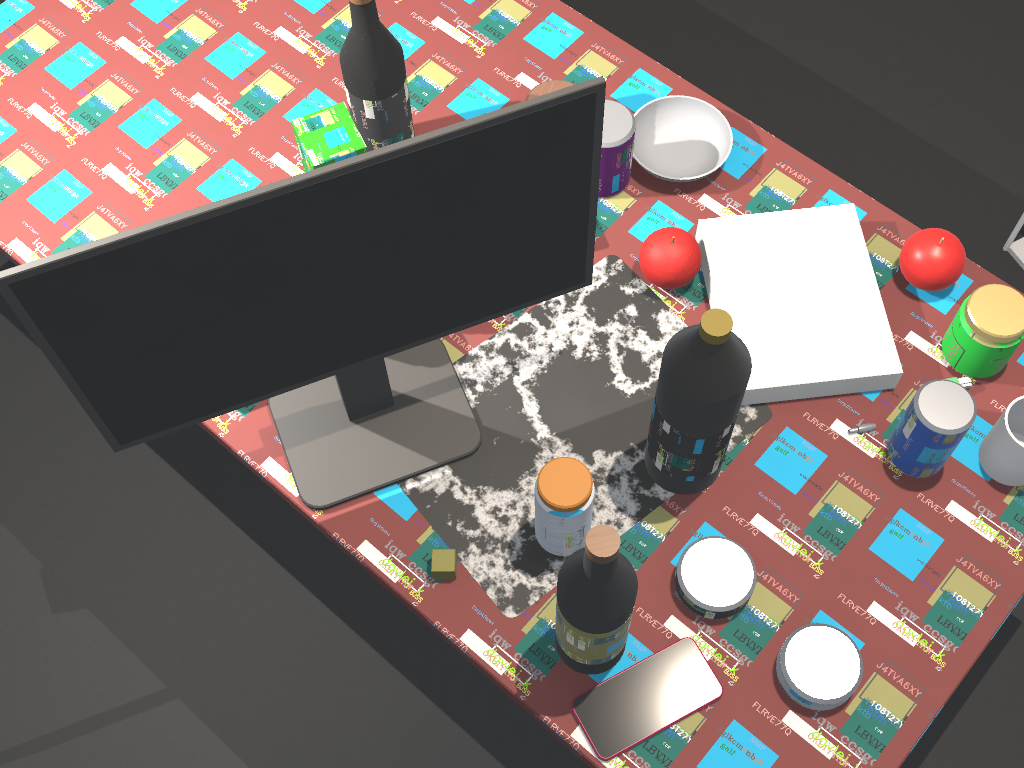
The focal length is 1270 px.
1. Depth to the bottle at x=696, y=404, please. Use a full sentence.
Judging by eye, the bottle at x=696, y=404 is 1.23 metres from the camera.
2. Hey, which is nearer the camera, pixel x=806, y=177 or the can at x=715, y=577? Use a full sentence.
Between pixel x=806, y=177 and the can at x=715, y=577, the one more in the foreground is the can at x=715, y=577.
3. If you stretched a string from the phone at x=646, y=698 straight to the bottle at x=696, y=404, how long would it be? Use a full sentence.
From the phone at x=646, y=698 to the bottle at x=696, y=404 it is 0.32 metres.
